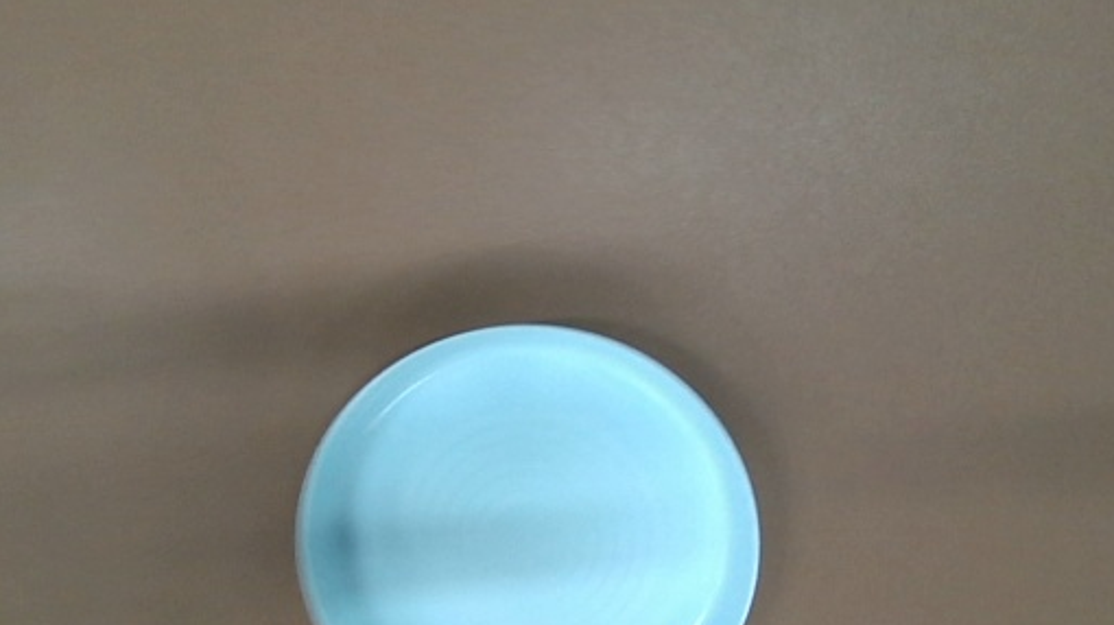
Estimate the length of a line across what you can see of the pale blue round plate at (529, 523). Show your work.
True size ≈ 18.7 cm
Edges: (298, 543), (759, 543)
Size in pixels = 759 - 298 = 461 px
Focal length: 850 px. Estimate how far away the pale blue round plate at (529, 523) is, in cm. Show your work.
Depth = focal length * true size / size in pixels = 850 * 18.7 / 461 = 34.5 cm
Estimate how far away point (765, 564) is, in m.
0.353
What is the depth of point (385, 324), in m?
0.339
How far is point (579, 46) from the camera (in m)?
0.309
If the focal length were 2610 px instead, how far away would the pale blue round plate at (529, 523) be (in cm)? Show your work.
Depth = focal length * true size / size in pixels = 2610 * 18.7 / 461 = 105.9 cm
